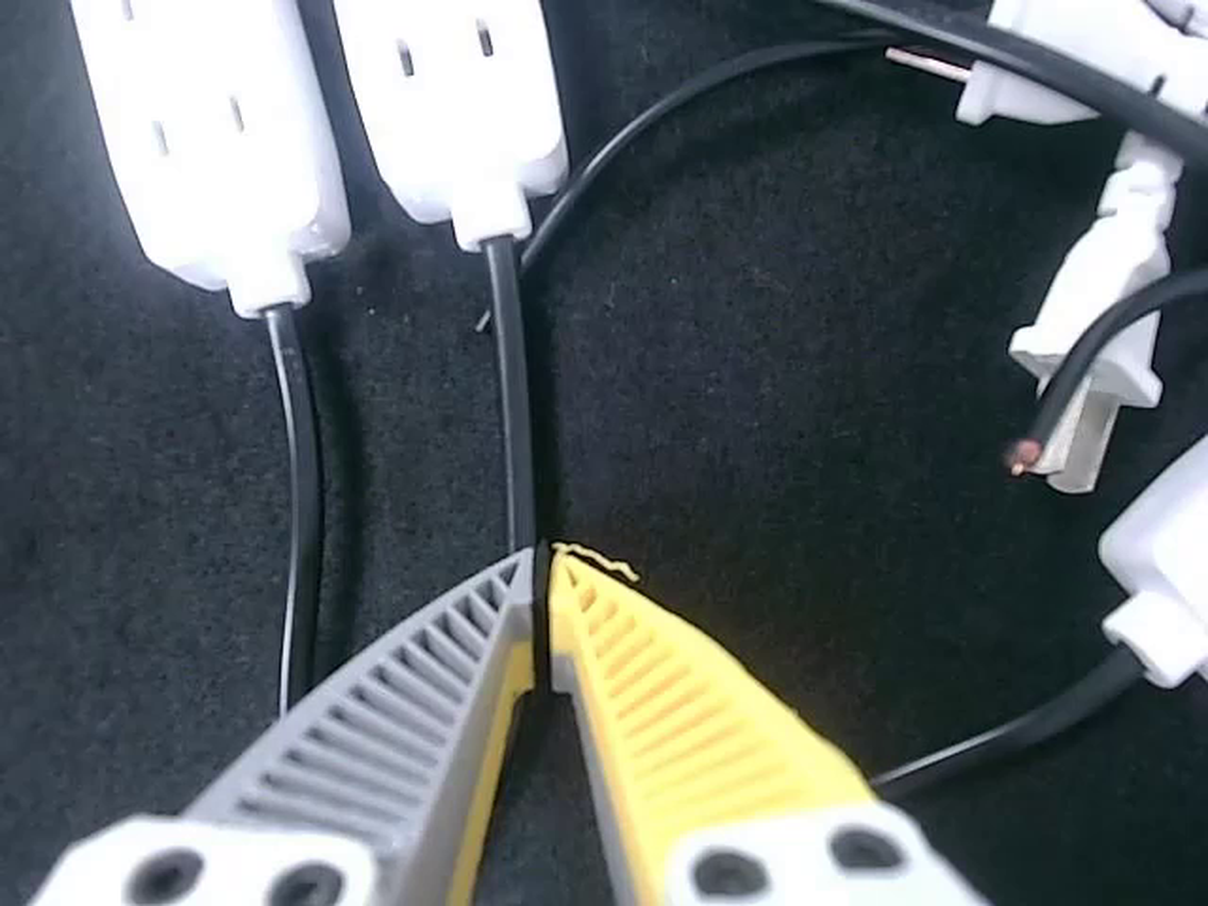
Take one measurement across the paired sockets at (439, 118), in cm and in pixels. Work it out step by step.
Real span ≈ 2.8 cm
Edges: (366, 133), (556, 95)
Span in the image = √((556 − 366)² + (133 − 95)²) = 194 px
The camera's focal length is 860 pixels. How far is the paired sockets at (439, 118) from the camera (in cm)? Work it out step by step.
Distance from the camera = focal length × real span / span in the image = 860 × 2.8 / 194 = 12.4 cm
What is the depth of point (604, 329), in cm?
13.9
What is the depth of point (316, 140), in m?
0.129
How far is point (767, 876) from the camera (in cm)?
7.0
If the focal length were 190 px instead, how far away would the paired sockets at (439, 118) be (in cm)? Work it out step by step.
Distance from the camera = focal length × real span / span in the image = 190 × 2.8 / 194 = 2.7 cm
